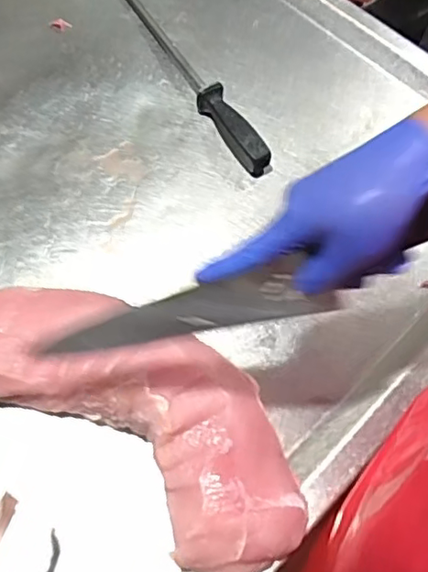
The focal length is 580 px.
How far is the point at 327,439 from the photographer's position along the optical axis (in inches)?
21.10

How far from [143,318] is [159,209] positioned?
0.235 metres

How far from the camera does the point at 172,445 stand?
49.4 cm

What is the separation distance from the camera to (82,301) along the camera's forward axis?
546mm

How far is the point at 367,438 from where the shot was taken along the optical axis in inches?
20.82

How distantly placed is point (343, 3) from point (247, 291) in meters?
0.532

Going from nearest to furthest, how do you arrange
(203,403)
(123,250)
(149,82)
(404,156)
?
1. (404,156)
2. (203,403)
3. (123,250)
4. (149,82)

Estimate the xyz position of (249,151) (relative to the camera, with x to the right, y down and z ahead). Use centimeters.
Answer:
(4.1, -15.3, 64.5)

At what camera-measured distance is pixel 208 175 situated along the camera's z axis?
2.174ft

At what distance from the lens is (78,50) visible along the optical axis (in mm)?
716

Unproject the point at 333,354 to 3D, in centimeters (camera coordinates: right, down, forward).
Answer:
(11.7, 6.6, 58.6)

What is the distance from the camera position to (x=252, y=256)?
1.263 ft

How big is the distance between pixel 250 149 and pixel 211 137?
63 millimetres

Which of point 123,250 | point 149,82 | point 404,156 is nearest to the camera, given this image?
point 404,156

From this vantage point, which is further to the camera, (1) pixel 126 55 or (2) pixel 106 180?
(1) pixel 126 55

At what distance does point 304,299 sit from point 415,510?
14.6cm

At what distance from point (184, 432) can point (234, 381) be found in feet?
0.211

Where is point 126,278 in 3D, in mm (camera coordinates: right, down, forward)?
(-91, -9, 597)

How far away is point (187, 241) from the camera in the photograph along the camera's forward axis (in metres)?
0.618

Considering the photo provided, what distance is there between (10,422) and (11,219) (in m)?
0.217

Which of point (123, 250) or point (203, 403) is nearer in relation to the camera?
point (203, 403)

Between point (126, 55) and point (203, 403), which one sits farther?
point (126, 55)

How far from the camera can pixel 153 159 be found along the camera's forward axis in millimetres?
665
